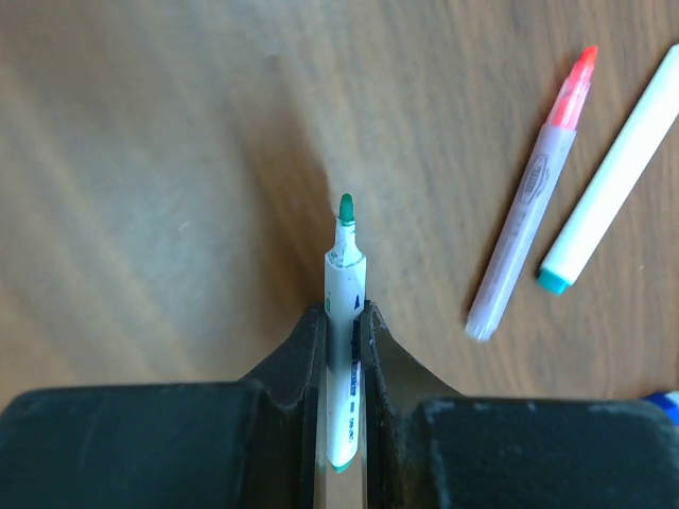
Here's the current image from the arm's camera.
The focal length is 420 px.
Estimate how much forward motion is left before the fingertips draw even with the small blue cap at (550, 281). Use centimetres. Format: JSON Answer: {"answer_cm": 1.5}
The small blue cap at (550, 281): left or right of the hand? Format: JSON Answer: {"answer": "right"}
